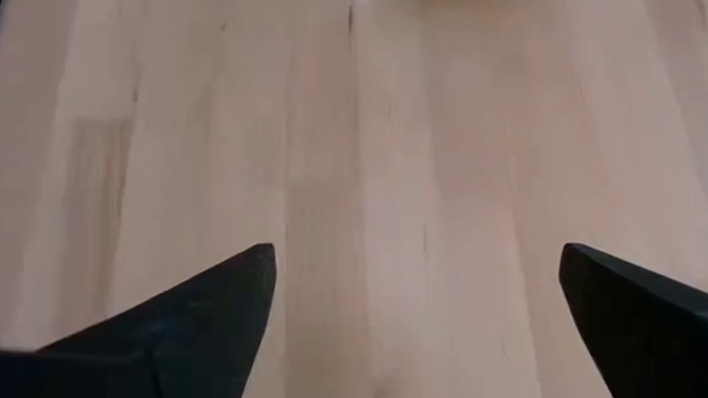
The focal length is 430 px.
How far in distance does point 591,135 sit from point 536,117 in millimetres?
40

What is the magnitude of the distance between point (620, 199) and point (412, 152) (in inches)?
5.53

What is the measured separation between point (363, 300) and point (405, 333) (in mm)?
29

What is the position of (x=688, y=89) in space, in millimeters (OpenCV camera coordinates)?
(247, -81, 297)

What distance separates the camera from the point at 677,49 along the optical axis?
30.8 centimetres

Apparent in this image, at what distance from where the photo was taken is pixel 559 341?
0.782ft

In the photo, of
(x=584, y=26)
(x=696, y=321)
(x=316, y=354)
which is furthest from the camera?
(x=584, y=26)

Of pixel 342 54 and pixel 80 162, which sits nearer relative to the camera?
pixel 80 162

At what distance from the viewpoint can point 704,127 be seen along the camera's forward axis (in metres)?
0.29

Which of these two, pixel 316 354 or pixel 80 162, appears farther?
pixel 80 162

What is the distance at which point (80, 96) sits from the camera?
0.878 feet

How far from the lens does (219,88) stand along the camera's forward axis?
0.902ft

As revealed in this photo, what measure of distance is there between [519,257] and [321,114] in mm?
152

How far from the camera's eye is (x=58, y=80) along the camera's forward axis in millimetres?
270

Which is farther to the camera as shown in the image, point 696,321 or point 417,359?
point 417,359

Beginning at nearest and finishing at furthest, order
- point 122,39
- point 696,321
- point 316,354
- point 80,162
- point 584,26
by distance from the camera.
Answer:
point 696,321, point 316,354, point 80,162, point 122,39, point 584,26

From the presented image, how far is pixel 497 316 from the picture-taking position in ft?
0.79

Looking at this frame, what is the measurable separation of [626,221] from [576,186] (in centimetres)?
3.8

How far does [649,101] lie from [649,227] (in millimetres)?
96

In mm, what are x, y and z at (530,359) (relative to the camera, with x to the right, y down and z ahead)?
(100, 91, 234)

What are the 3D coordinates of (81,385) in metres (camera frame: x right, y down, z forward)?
(-0.031, 0.021, 0.049)

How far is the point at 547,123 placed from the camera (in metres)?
0.28

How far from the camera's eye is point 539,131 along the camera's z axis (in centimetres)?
28.0
